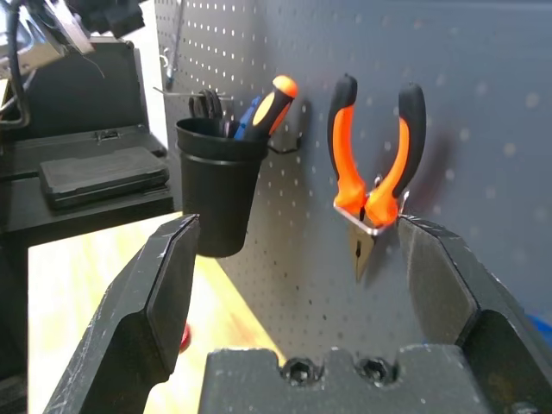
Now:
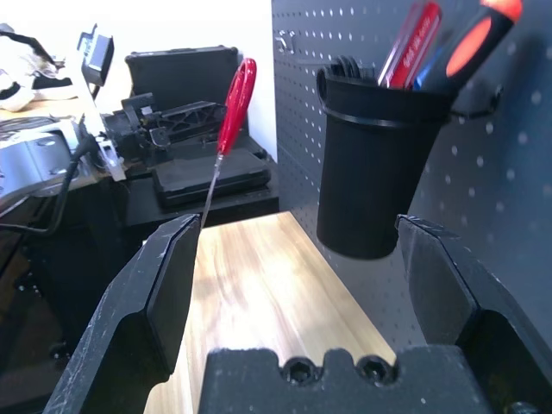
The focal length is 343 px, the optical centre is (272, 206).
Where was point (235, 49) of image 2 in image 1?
[130, 43]
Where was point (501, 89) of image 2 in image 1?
[301, 134]
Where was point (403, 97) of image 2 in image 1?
[228, 144]
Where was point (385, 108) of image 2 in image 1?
[215, 152]
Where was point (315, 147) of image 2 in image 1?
hidden
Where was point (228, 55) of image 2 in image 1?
[123, 49]
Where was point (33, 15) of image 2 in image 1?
out of view
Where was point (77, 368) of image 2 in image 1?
on the gripper
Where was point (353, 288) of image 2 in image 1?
[232, 277]
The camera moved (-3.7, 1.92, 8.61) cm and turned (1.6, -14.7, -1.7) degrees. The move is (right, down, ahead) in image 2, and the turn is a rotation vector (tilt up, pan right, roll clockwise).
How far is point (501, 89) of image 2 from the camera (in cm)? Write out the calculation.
Match in image 1: (301, 134)
Lens distortion: small
Without the rotation = (301, 134) rotated by (-1.6, 14.7, 1.7) degrees = (395, 142)
Parallax in x = 395 - 501 = -106 px
Pixels from centre = 395 - 272 = 123 px
Depth = (focal length * move right - pixels from centre * move ahead) / parallax = (343 * (-3.7) - 123 * 8.61) / (-106) = (-1269.1 - 1059.03) / (-106) = -2328.13 / (-106) = 22.0 cm
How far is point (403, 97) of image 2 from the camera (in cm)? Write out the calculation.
Match in image 1: (228, 144)
Lens distortion: small
Without the rotation = (228, 144) rotated by (-1.6, 14.7, 1.7) degrees = (318, 154)
Parallax in x = 318 - 403 = -85 px
Pixels from centre = 318 - 272 = 46 px
Depth = (focal length * move right - pixels from centre * move ahead) / parallax = (343 * (-3.7) - 46 * 8.61) / (-85) = (-1269.1 - 396.06) / (-85) = -1665.16 / (-85) = 19.6 cm
